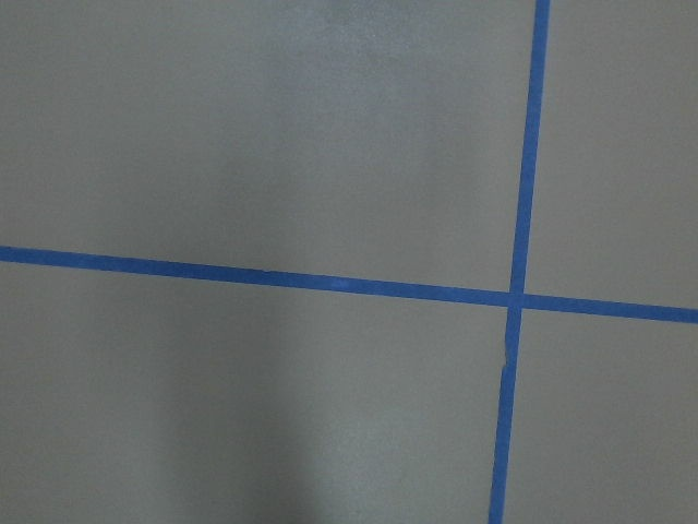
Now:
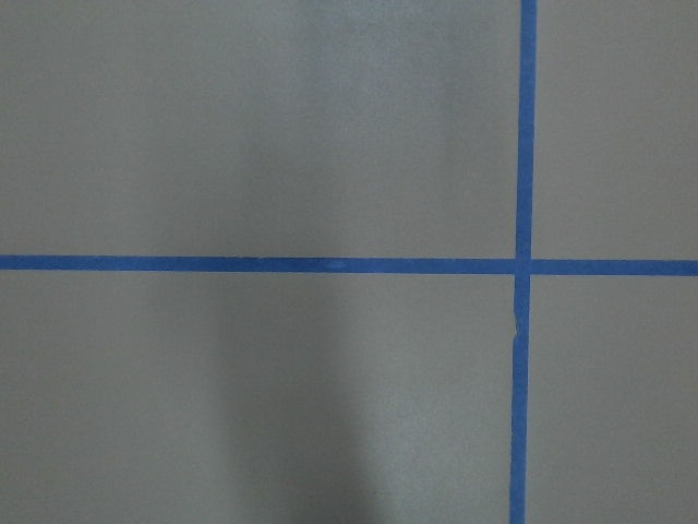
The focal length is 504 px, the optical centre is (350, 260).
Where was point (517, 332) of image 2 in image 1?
[506, 361]
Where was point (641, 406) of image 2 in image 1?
[614, 439]
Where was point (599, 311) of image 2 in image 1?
[581, 347]
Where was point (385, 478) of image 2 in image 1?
[370, 497]
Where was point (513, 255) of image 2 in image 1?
[504, 289]
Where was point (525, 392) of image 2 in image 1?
[509, 419]
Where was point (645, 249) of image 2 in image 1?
[626, 293]
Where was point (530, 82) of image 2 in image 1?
[534, 130]
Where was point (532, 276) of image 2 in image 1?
[524, 310]
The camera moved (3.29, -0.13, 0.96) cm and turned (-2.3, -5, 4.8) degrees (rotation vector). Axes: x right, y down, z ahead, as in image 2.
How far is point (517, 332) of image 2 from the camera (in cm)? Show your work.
In image 1: (506, 361)
Lens distortion: small
With the camera's turn undone = (506, 361) rotated by (2.3, 5, -4.8) degrees = (562, 327)
Shift in x = 562 - 517 = 45 px
Pixels from centre = 562 - 350 = 212 px
Depth = (focal length * move right - pixels from centre * move ahead) / shift = (504 * 3.29 - 212 * 0.96) / 45 = (1658.16 - 203.52) / 45 = 1454.64 / 45 = 32.3 cm
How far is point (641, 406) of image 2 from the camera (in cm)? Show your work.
In image 1: (614, 439)
Lens distortion: small
With the camera's turn undone = (614, 439) rotated by (2.3, 5, -4.8) degrees = (683, 400)
Shift in x = 683 - 641 = 42 px
Pixels from centre = 683 - 350 = 333 px
Depth = (focal length * move right - pixels from centre * move ahead) / shift = (504 * 3.29 - 333 * 0.96) / 42 = (1658.16 - 319.68) / 42 = 1338.48 / 42 = 31.9 cm
